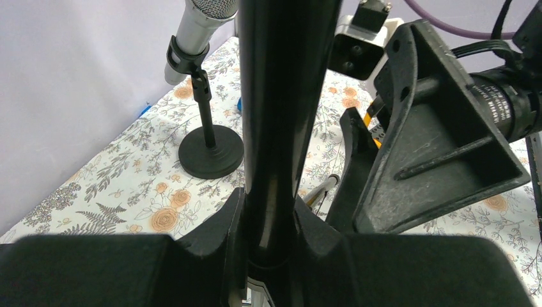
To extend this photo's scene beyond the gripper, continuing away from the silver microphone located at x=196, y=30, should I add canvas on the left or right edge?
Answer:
right
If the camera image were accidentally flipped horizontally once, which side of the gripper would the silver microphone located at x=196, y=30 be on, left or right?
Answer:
right
